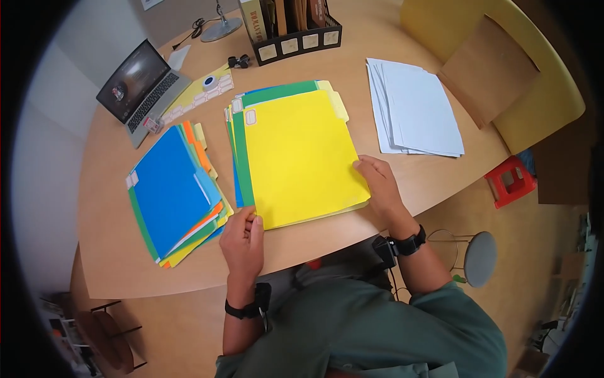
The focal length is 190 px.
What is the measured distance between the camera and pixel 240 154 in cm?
41.0

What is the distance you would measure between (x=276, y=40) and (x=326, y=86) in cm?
21.0

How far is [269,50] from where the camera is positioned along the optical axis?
0.448m

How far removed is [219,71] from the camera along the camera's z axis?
0.504 m

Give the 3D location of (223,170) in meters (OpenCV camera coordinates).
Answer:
(-0.194, -0.048, 0.414)

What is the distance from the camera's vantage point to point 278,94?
17.34 inches

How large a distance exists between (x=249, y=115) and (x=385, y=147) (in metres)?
0.330

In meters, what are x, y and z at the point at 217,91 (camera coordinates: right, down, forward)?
(-0.272, -0.299, 0.481)

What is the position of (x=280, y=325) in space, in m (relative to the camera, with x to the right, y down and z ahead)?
(-0.050, 0.251, 0.295)

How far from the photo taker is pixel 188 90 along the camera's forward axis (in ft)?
1.608

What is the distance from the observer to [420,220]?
1.096 m

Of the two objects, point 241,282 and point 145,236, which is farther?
point 145,236

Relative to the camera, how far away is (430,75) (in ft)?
1.517

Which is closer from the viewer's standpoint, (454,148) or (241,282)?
(241,282)

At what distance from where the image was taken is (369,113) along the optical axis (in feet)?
1.417

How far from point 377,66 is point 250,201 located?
52.1 centimetres

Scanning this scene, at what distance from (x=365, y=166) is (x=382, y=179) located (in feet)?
0.122

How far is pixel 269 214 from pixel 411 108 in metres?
0.440

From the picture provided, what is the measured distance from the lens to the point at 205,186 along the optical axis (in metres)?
0.382

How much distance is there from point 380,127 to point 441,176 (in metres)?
0.201
